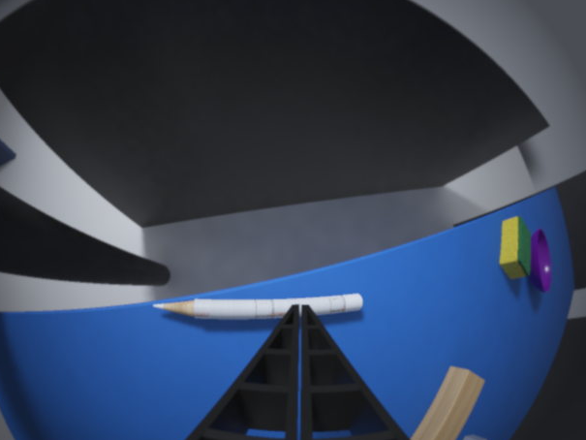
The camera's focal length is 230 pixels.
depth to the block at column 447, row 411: 139 millimeters
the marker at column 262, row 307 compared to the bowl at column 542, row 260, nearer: the marker
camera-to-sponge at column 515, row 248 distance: 230 millimeters
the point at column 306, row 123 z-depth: 463 millimeters
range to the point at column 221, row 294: 149 millimeters
